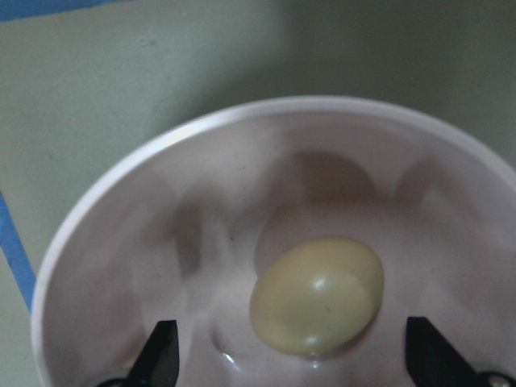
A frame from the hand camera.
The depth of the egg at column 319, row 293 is 0.141 meters.
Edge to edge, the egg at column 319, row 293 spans 0.056 meters.
